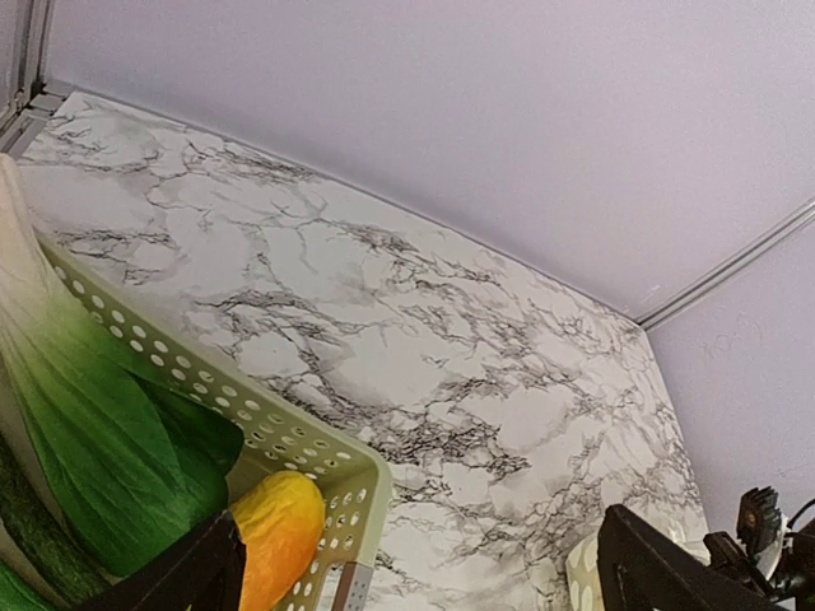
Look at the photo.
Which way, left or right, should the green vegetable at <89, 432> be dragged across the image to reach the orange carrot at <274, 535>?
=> right
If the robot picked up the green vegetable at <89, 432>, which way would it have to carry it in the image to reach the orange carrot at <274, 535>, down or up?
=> down
